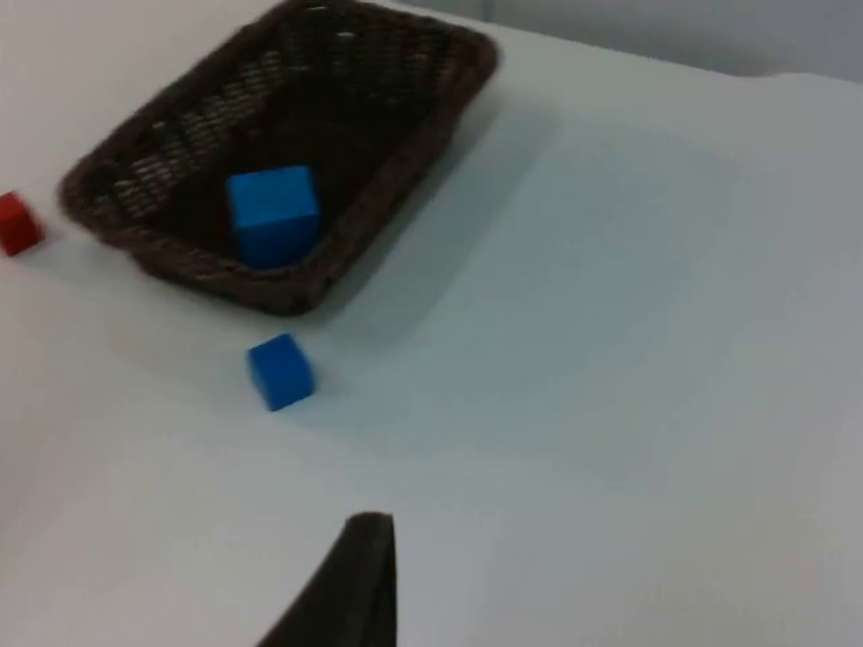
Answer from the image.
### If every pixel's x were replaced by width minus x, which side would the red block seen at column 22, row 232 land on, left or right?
right

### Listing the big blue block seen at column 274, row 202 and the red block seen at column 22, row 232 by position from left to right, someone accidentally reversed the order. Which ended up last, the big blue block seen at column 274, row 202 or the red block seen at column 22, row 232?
the red block

